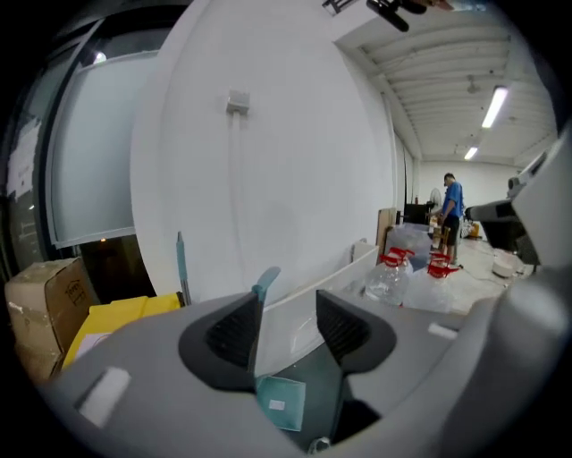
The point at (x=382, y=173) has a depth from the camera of 47.8 inches.
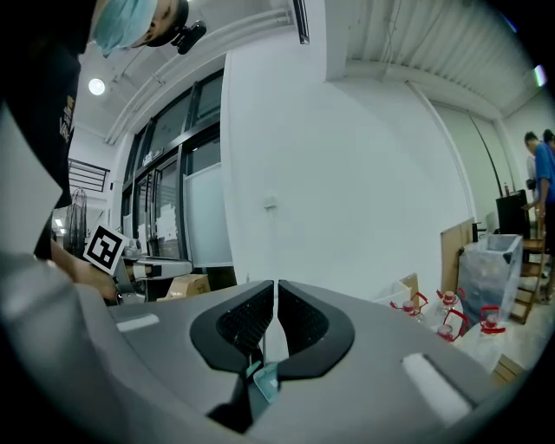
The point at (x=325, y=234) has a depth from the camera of 33.2 inches.
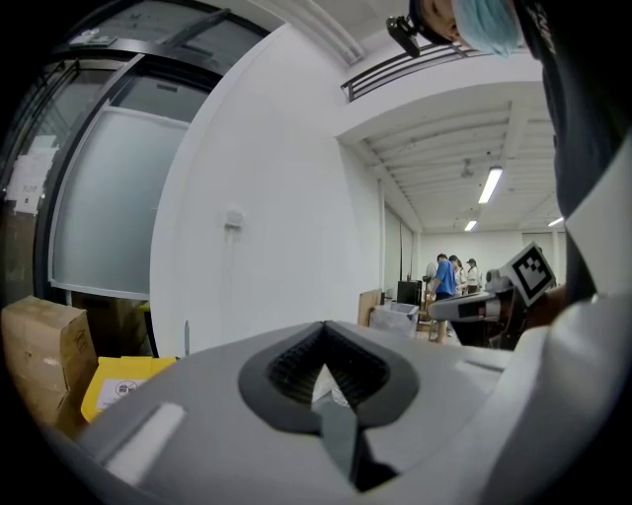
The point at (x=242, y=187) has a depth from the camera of 29.0 inches.
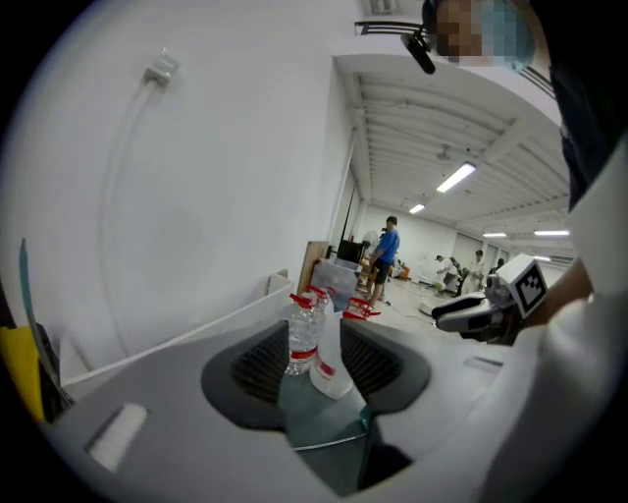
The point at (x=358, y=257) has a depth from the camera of 108.9 inches.
